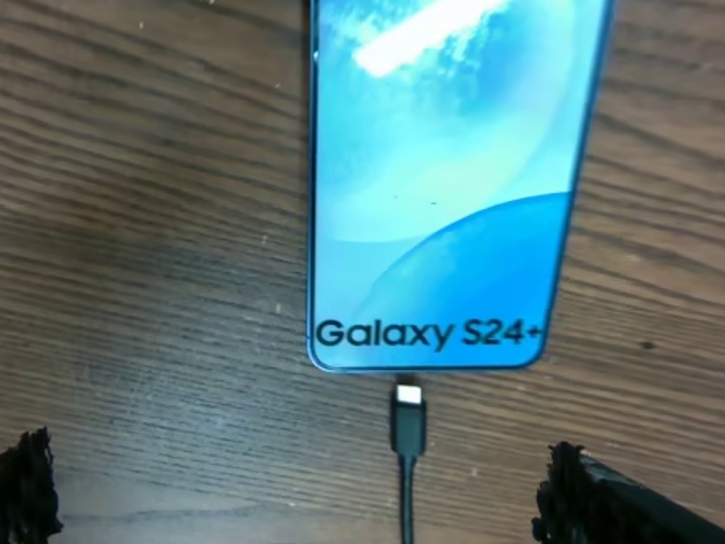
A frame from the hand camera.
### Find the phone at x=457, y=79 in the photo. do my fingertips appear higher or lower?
Lower

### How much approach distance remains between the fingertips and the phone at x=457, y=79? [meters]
0.076

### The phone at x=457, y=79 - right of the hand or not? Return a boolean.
True

